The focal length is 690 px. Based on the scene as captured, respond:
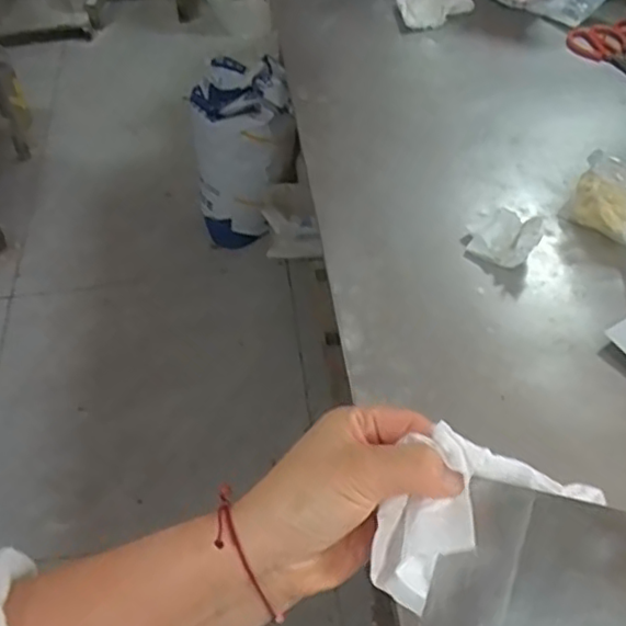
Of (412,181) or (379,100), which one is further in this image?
(379,100)

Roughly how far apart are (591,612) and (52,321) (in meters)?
1.517

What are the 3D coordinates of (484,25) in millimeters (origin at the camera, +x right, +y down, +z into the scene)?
(275, -461, 1102)

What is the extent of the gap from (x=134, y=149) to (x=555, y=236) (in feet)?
3.895

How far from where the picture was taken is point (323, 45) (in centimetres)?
109.0

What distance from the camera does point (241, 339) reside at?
1.632 m

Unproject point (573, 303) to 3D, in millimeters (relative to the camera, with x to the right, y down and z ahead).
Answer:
(296, -11, 784)

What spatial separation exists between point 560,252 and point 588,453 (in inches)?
10.34

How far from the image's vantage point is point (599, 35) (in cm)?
105.8

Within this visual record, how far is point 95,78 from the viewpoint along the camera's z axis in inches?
76.50

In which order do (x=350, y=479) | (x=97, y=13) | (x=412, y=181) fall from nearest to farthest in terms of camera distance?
(x=350, y=479) < (x=412, y=181) < (x=97, y=13)

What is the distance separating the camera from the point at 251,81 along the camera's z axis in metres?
1.550

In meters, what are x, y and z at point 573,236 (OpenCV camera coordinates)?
(0.318, -0.094, 0.841)

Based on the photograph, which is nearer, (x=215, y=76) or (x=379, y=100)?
(x=379, y=100)

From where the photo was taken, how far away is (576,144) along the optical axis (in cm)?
94.0

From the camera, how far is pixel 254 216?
5.509ft

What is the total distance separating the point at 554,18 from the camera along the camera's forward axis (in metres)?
1.099

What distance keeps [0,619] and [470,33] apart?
106.2 cm

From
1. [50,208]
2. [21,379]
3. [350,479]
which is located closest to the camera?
[350,479]

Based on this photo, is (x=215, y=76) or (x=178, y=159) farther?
(x=178, y=159)

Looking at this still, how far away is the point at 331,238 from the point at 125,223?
38.95 inches

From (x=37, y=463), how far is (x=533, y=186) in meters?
1.156

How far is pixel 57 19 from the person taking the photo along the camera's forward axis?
75.56 inches
